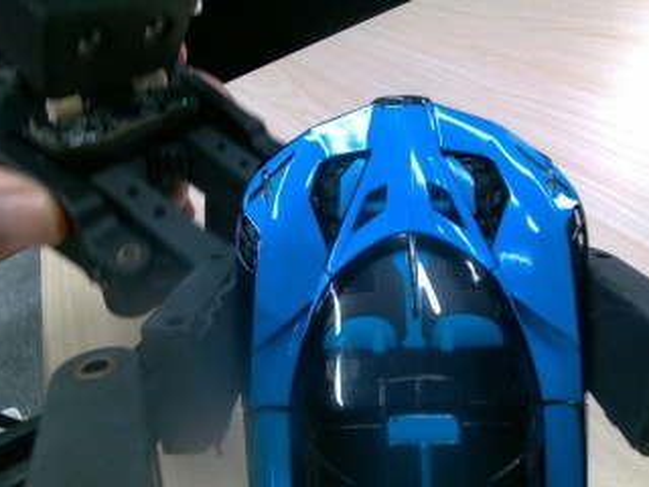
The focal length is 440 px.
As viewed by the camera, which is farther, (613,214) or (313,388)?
(613,214)

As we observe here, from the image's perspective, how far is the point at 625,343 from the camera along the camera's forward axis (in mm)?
69

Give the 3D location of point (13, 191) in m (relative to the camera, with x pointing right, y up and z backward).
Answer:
(-0.074, 0.012, -0.112)

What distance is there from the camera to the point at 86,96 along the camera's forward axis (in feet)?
0.418

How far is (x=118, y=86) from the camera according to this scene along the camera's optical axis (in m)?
0.133

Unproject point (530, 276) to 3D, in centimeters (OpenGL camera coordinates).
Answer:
(3.5, -0.6, -7.1)

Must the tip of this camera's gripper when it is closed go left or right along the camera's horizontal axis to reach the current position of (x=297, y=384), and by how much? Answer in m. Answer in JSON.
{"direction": "left", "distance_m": 0.023}

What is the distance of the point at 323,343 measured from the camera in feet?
0.236

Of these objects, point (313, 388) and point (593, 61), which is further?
point (593, 61)

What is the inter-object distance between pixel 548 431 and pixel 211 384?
5.4 centimetres

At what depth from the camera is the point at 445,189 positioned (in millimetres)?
75

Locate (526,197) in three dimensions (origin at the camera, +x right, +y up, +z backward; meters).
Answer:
(0.036, 0.008, -0.075)

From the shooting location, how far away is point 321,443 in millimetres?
71

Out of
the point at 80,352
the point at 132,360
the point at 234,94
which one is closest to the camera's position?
the point at 132,360

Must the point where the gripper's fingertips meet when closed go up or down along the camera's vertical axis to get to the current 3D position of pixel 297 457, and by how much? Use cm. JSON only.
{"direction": "down", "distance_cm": 2.6}

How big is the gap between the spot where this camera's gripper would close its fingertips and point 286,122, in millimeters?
321

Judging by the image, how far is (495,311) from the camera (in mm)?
70

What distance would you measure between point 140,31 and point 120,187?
0.044m

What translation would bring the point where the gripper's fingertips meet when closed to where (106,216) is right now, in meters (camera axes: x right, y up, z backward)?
(-0.074, 0.016, -0.006)

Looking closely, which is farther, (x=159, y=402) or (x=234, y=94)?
(x=234, y=94)

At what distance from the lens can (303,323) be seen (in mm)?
73

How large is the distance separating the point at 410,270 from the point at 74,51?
102 mm

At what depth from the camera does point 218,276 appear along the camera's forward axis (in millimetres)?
80

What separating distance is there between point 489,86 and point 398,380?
348 millimetres

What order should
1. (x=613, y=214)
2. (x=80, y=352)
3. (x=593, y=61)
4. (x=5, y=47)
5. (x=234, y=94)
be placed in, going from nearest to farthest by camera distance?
(x=5, y=47)
(x=613, y=214)
(x=80, y=352)
(x=593, y=61)
(x=234, y=94)

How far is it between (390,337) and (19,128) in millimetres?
114
